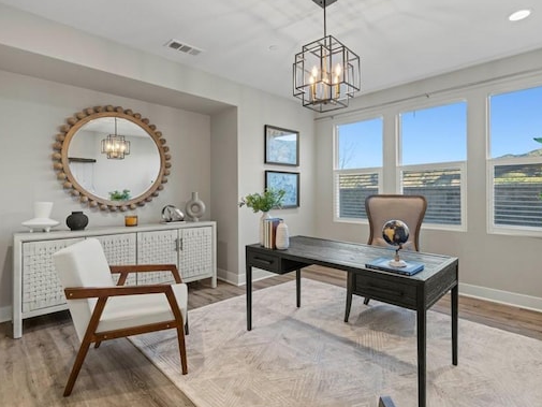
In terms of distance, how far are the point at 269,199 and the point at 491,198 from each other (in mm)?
2628

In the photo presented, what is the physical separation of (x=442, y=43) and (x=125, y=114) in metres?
3.65

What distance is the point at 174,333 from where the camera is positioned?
8.59 ft

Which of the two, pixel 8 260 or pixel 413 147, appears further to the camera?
pixel 413 147

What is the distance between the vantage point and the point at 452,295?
6.54 feet

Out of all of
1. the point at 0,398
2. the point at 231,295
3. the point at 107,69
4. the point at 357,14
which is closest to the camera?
the point at 0,398

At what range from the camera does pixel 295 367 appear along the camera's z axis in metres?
2.08

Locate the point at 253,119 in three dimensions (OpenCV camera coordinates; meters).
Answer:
(-0.23, -1.19, 4.18)

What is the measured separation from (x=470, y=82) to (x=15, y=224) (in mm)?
5178

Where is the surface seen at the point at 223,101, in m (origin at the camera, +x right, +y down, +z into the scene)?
(-0.60, -1.33, 3.85)

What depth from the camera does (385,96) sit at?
4157 millimetres

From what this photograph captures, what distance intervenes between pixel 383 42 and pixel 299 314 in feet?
9.43

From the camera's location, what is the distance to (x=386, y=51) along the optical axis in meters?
3.06

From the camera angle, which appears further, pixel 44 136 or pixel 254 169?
pixel 254 169

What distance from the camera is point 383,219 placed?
3245 mm

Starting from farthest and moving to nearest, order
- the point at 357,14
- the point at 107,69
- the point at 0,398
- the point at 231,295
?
the point at 231,295 > the point at 107,69 > the point at 357,14 > the point at 0,398

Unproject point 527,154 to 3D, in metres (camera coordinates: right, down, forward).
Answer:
(2.77, -0.53, 3.01)

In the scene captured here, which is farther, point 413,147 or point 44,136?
point 413,147

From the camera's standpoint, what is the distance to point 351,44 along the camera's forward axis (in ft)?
9.66

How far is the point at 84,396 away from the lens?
6.10 feet

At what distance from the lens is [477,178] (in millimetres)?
3336

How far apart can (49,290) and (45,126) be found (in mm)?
1681

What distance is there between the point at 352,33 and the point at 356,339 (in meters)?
2.77
